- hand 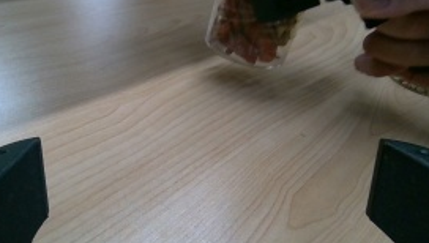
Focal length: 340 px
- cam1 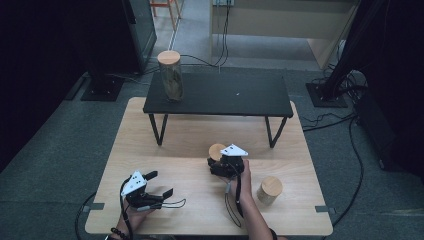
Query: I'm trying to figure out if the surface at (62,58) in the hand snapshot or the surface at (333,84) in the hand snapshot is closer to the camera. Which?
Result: The surface at (62,58) in the hand snapshot.
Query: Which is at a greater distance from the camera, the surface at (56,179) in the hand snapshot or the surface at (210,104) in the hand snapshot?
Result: The surface at (210,104) in the hand snapshot.
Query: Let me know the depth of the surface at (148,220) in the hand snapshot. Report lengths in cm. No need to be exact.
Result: 17 cm.
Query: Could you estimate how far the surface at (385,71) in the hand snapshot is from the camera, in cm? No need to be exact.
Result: 29 cm.
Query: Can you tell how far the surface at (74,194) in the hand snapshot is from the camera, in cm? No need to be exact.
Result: 17 cm.
